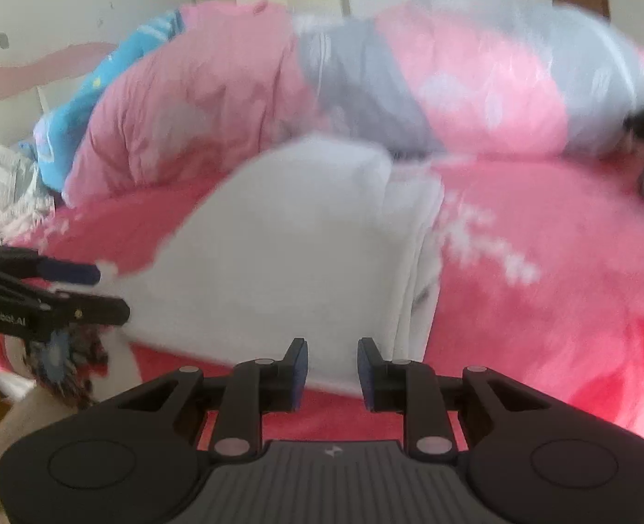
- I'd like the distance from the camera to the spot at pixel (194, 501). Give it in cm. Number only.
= 4.2
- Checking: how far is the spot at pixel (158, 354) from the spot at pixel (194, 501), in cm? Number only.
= 18.2
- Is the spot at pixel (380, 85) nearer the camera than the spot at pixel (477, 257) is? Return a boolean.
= False
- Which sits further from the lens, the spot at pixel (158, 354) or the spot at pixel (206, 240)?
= spot at pixel (206, 240)
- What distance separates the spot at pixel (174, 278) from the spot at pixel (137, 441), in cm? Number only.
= 20.0
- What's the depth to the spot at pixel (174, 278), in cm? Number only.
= 23.9
